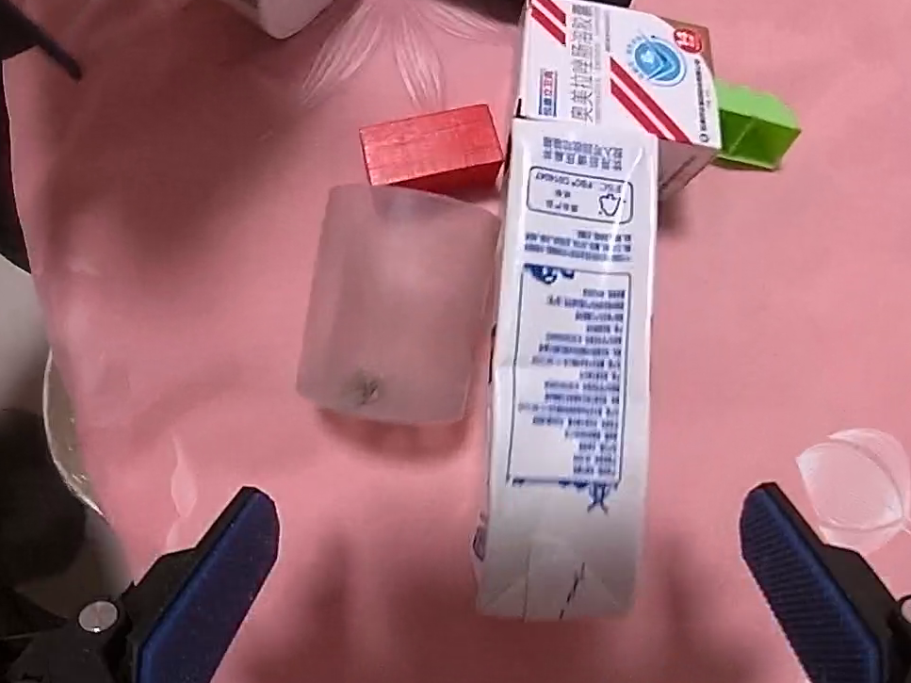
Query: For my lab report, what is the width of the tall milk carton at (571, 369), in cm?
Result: ~3.6 centimeters
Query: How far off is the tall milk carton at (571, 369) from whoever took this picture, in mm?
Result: ~129 millimeters
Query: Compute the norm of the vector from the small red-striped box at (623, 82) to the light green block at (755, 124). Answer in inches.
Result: ~2.4 inches
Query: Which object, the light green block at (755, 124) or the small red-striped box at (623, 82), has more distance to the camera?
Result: The light green block
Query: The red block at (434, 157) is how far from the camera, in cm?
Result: ~15.9 centimeters
